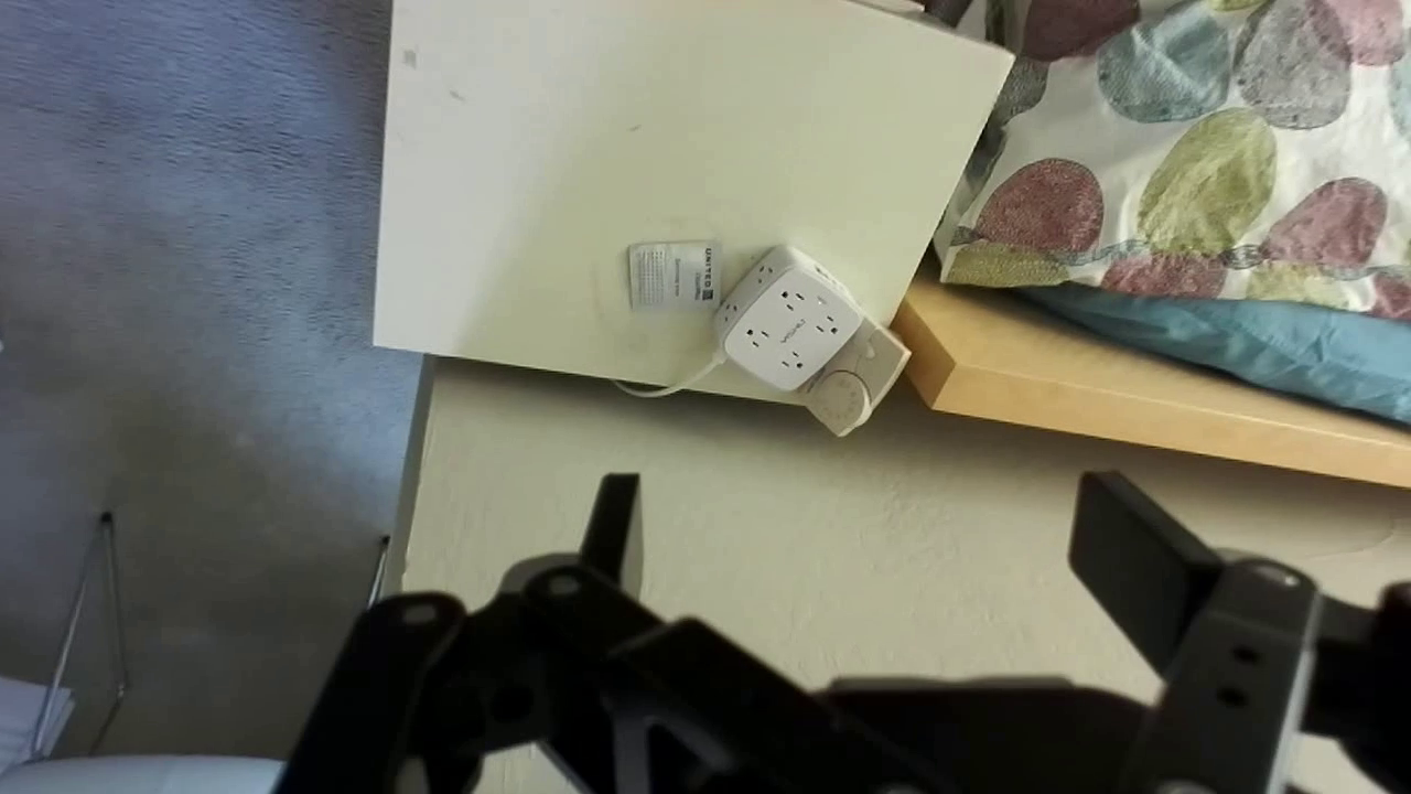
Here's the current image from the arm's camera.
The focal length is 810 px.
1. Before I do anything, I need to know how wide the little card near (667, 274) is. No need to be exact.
Maybe 8 centimetres.
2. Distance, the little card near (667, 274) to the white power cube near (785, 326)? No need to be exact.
My estimate is 11 centimetres.
